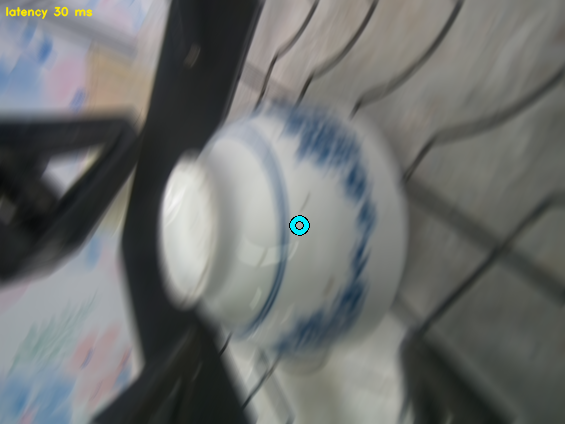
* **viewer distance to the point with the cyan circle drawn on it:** 7.3 centimetres.
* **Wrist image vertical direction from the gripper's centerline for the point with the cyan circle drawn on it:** Up.
